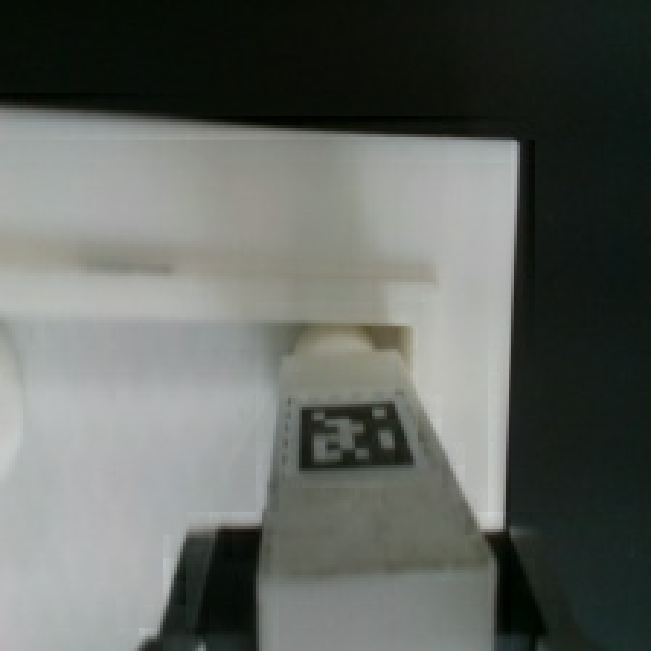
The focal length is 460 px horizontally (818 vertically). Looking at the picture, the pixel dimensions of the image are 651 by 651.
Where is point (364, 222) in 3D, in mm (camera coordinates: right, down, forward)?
(9, -15, 121)

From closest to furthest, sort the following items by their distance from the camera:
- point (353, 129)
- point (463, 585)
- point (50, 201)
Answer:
1. point (463, 585)
2. point (50, 201)
3. point (353, 129)

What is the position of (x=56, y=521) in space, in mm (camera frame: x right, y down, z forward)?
(-91, 38, 154)

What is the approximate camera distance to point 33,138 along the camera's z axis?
0.381 feet

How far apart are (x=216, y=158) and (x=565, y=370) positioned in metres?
0.118

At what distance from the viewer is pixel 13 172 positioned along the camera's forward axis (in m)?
0.117

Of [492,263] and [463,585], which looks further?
[492,263]

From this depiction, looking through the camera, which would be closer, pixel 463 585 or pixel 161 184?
pixel 463 585

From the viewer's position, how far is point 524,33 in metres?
0.143

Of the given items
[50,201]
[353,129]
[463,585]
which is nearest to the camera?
[463,585]

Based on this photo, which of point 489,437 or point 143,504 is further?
point 143,504

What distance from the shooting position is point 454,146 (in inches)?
4.72

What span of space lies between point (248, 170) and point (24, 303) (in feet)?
0.206

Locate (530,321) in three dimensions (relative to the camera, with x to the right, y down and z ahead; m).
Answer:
(0.066, 0.000, 0.152)

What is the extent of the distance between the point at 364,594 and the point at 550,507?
0.121 m

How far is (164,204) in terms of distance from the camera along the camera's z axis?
119 millimetres

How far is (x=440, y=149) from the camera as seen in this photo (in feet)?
0.393

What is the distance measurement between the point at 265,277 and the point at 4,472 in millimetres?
100

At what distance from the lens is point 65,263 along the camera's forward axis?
0.121m

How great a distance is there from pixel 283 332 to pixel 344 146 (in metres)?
0.045

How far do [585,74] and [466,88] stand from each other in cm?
3.8

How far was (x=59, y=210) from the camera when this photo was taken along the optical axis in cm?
11.9

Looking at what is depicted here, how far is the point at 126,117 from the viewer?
0.117 meters
